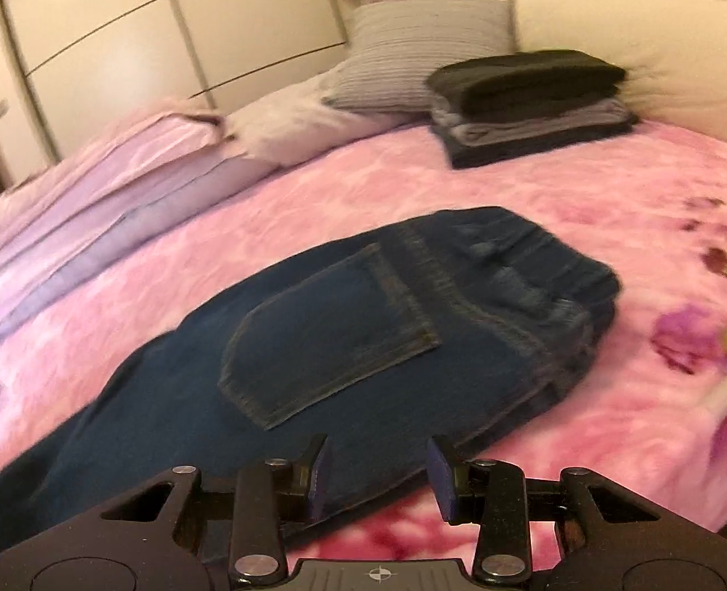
<question>From the camera, how far is the point at (133, 53)? In centimetres, please. Format: JSON</question>
<answer>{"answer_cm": 145.6}</answer>
<question>distance camera the grey pillow seen at (420, 51)
In centimetres, please. Format: JSON</question>
<answer>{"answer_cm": 67.0}</answer>
<question>What's the range from the camera to the pink blanket seen at (577, 191)? In centimetres, please. Format: JSON</question>
<answer>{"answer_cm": 41.4}</answer>
